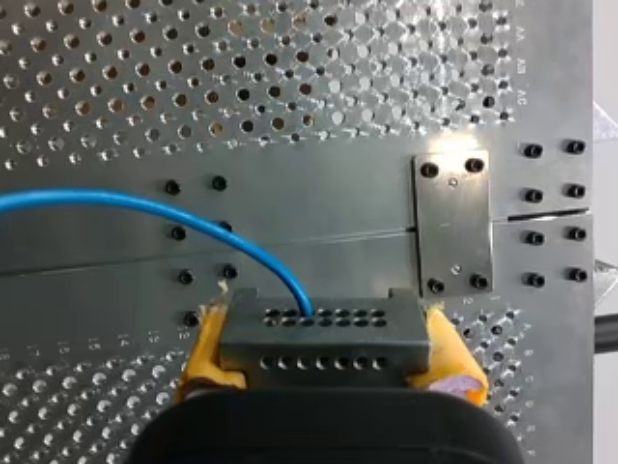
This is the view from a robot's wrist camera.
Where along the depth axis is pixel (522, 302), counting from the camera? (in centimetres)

It's 41.3 cm away.

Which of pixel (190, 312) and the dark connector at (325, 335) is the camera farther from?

Pixel (190, 312) is further away.

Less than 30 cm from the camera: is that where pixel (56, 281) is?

No

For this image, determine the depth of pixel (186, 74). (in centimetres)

Estimated at 37.0 cm.

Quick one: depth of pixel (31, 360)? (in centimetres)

39.3 cm from the camera.

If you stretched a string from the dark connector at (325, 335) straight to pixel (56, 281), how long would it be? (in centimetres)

About 32.1 cm apart.

